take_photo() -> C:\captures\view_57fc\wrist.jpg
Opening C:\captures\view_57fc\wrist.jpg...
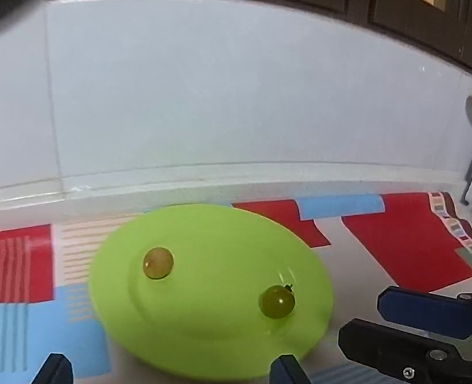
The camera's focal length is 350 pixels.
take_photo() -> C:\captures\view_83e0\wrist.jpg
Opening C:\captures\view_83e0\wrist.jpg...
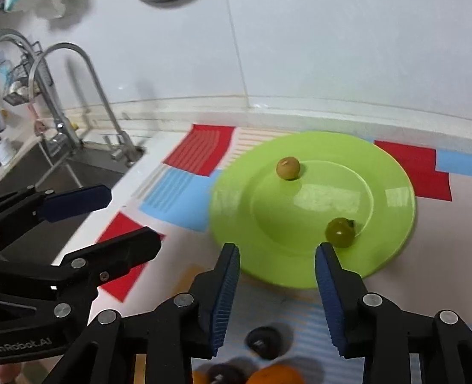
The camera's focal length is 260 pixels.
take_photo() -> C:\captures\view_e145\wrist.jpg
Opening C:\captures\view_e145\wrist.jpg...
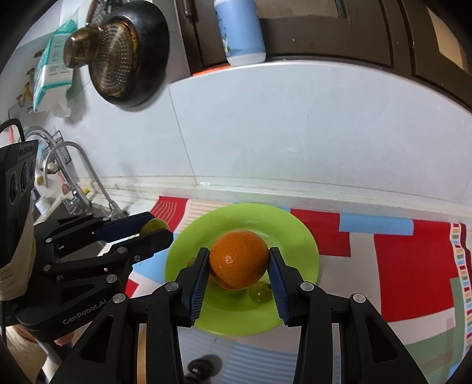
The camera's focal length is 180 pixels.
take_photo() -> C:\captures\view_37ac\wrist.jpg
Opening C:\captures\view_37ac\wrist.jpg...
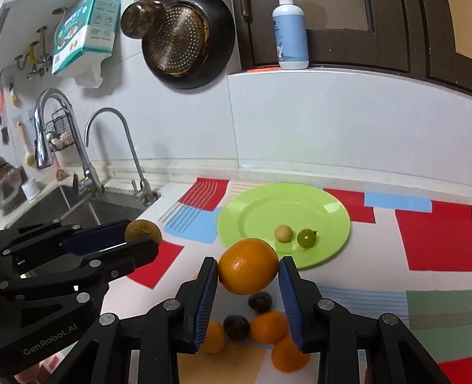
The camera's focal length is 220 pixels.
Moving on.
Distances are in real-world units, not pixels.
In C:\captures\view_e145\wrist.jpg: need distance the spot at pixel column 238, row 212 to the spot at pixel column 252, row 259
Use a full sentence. The actual distance between the spot at pixel column 238, row 212 and the spot at pixel column 252, row 259 is close to 21.3 cm.
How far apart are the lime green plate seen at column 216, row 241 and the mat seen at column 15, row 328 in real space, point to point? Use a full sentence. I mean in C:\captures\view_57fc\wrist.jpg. The vector from the lime green plate seen at column 216, row 241 to the mat seen at column 15, row 328 has a length of 21.2 cm.
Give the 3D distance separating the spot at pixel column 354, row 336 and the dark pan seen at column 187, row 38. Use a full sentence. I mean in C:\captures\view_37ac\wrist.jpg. The estimated distance from the dark pan seen at column 187, row 38 to the spot at pixel column 354, row 336 is 45.4 cm.
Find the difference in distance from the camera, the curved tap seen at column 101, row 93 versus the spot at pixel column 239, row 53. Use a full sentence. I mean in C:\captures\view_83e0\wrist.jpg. The curved tap seen at column 101, row 93 is more remote from the camera than the spot at pixel column 239, row 53 by 5.2 cm.
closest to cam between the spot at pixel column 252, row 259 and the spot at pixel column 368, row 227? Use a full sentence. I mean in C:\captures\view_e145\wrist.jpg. Between the spot at pixel column 252, row 259 and the spot at pixel column 368, row 227, the one more in the foreground is the spot at pixel column 252, row 259.
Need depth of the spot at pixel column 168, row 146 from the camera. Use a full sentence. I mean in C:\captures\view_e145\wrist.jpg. Looking through the camera, the spot at pixel column 168, row 146 is about 32.1 cm away.
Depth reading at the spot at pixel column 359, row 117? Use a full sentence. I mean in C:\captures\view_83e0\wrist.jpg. The distance between the lens and the spot at pixel column 359, row 117 is 30.2 cm.
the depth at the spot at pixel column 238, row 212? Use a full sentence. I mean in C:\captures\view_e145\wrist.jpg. The range from the camera to the spot at pixel column 238, row 212 is 31.1 cm.
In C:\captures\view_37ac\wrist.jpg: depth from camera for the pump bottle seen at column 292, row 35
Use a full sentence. Looking through the camera, the pump bottle seen at column 292, row 35 is about 31.1 cm away.
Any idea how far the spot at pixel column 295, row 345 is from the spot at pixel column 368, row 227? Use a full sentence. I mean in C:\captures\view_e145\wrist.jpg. A straight line from the spot at pixel column 295, row 345 to the spot at pixel column 368, row 227 would be 21.3 cm long.
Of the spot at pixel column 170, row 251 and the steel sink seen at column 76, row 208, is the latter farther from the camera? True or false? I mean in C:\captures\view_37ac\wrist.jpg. true
